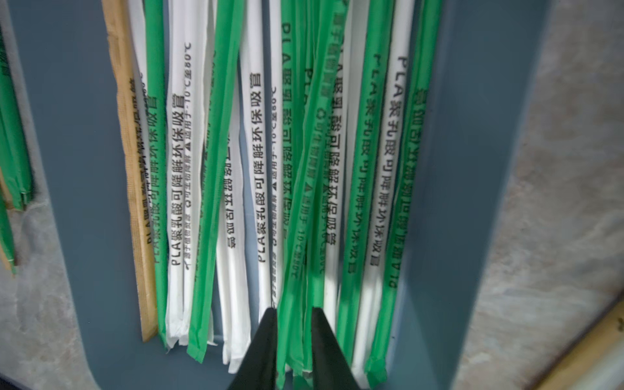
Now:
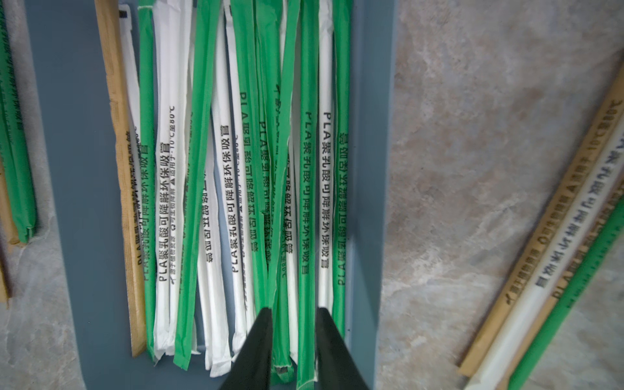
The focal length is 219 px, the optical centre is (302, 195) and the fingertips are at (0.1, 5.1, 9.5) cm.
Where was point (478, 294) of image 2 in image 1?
[573, 313]
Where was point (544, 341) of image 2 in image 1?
out of view
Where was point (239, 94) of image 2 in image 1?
[279, 26]
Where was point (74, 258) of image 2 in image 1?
[73, 233]
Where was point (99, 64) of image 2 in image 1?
out of view
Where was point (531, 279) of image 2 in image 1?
out of view
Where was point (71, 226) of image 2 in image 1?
[66, 194]
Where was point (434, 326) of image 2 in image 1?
[503, 344]
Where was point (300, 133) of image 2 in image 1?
[361, 85]
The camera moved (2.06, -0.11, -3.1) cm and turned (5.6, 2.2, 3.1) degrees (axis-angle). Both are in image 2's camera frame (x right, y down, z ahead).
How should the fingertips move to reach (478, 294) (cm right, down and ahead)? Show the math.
Match in image 1: (573, 313)
Lens distortion: small
With the camera's turn undone = (573, 313) rotated by (-5.6, -2.2, -3.1) degrees = (573, 321)
Disparity in x = 573 - 478 = 95 px
Pixels from centre = 573 - 302 = 271 px
Depth = (focal length × move right - pixels from centre × move ahead) / disparity = (219 × 2.06 - 271 × (-3.1)) / 95 = (451.14 - (-840.1)) / 95 = 1291.24 / 95 = 13.6 cm
Right of the camera ≈ 11.0 cm
Down from the camera ≈ 5.8 cm
Offset = (right, down, depth) - fingertips = (11.0, 5.8, 13.6) - (0.1, 5.1, 9.5) = (10.9, 0.7, 4.1) cm
Between the fingers? no
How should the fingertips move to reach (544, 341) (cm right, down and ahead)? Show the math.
Match in image 1: out of view, so can't triangulate
Depth by eye ≈ 13.2 cm
Right of the camera ≈ 14.6 cm
Down from the camera ≈ 8.2 cm
Offset = (right, down, depth) - fingertips = (14.6, 8.2, 13.2) - (0.1, 5.1, 9.5) = (14.5, 3.1, 3.7) cm
Between the fingers? no
